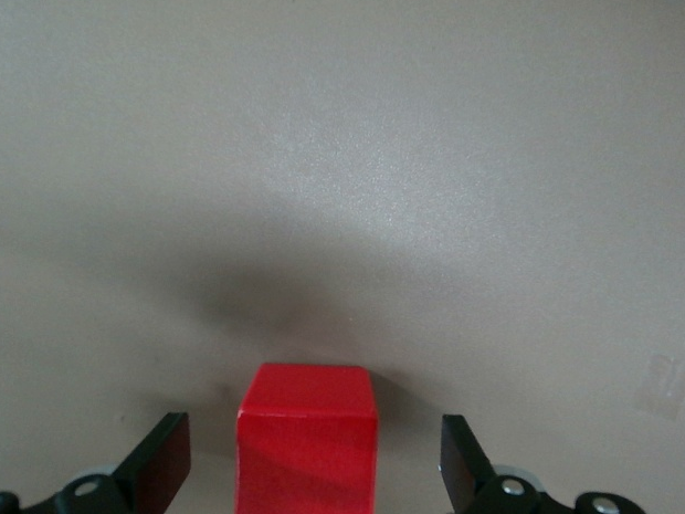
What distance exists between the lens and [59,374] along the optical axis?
0.190 m

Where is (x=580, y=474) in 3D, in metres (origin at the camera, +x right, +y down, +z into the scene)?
(0.114, 0.104, 0.202)

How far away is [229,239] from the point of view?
187mm

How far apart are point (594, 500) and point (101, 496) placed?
0.116 m

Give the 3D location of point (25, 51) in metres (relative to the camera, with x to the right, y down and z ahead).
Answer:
(-0.132, -0.085, 0.178)

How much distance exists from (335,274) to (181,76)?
106mm

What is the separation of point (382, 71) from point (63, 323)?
178 millimetres

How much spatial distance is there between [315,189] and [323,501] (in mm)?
121

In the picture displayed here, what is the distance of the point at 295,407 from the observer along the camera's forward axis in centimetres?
14.8

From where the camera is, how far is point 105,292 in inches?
7.38

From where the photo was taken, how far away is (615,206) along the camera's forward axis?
0.192 meters

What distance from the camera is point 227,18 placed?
180 millimetres

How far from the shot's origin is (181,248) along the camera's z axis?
0.187 metres

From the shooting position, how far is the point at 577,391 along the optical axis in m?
0.199
